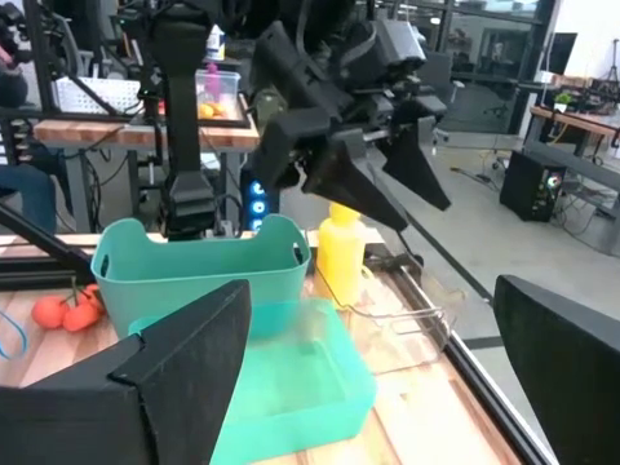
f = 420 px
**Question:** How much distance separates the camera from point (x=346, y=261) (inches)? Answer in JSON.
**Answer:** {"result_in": 24.5}

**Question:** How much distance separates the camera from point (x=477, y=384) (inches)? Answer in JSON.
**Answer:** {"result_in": 21.0}

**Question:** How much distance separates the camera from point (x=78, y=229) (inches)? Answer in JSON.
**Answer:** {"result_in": 68.3}

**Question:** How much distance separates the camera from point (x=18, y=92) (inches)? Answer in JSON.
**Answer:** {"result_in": 64.6}

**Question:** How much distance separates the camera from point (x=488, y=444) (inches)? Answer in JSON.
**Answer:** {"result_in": 18.2}

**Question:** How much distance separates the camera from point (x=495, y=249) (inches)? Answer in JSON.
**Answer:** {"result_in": 114.1}

